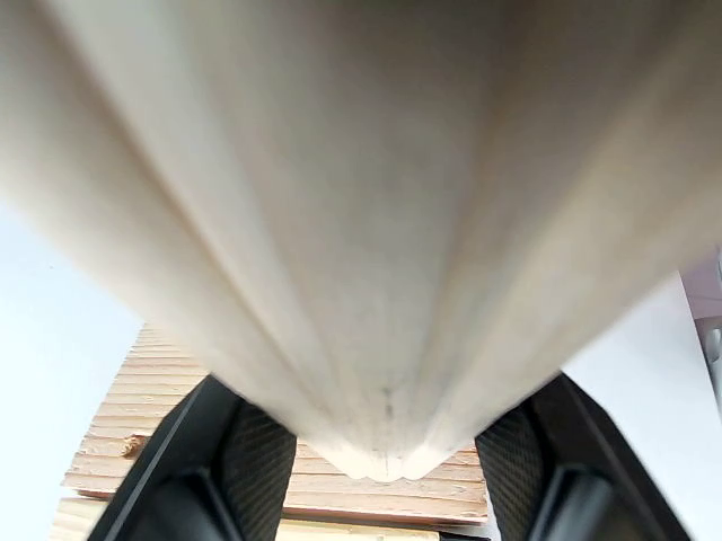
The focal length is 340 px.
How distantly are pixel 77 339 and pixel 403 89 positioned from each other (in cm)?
33.5

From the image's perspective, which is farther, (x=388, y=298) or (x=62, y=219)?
(x=62, y=219)

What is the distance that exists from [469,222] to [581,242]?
0.071 feet

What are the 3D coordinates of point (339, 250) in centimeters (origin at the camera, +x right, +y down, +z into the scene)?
(-0.5, -0.6, 5.1)

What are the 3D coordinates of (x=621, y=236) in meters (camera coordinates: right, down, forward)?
(0.044, -0.010, 0.061)

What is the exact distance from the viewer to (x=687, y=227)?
71 millimetres

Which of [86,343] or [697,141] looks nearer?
[697,141]

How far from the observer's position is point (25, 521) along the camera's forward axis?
0.632 ft

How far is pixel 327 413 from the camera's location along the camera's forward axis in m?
0.064

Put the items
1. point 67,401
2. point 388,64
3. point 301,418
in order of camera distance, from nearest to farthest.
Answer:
point 388,64
point 301,418
point 67,401

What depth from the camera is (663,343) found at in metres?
0.224

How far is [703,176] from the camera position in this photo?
64mm

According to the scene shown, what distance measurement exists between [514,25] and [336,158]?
0.087 feet

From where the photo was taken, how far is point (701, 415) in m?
0.197

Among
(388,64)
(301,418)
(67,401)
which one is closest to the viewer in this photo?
(388,64)

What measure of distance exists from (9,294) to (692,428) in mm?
529

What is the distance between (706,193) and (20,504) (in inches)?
13.40

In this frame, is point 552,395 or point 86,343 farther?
point 86,343

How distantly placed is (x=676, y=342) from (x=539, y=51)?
0.260m

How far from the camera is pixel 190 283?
0.061 m

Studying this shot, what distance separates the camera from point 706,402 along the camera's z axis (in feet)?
0.657

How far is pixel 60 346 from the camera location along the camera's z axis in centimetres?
26.8

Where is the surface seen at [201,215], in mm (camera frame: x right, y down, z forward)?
(-28, -12, 56)
